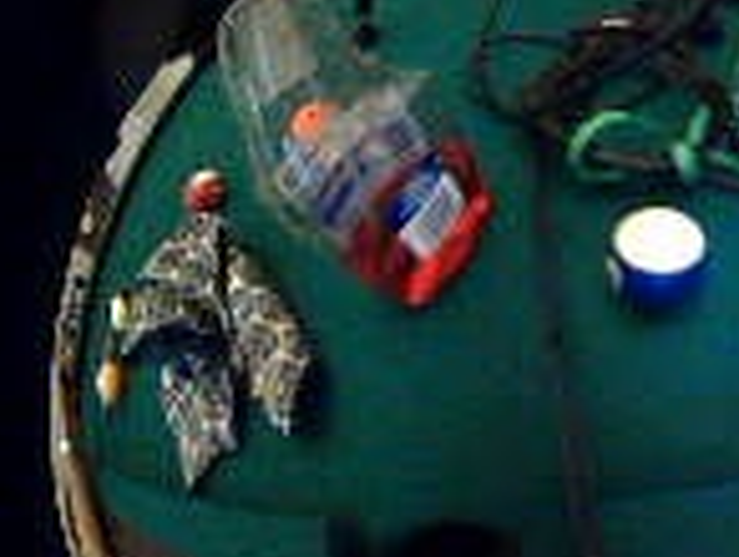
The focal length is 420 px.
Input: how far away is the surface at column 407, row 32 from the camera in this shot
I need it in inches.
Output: Somewhere near 19.9 inches.
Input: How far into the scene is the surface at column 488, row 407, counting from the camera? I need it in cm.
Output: That's 22.9 centimetres.
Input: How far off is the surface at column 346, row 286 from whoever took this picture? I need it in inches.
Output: It's 13.2 inches away.
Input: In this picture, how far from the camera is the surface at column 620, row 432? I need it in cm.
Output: It's about 17.8 centimetres away.
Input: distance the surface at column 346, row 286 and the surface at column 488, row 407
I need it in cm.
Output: Around 15.2 centimetres.
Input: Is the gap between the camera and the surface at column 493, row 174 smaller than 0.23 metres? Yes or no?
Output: no
